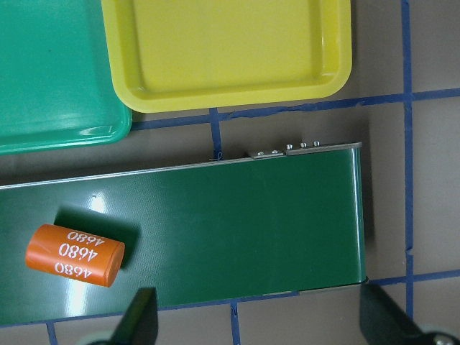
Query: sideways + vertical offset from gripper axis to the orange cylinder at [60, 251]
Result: 18.5 cm to the left; 4.1 cm down
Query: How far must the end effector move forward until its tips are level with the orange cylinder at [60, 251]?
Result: 17.2 cm
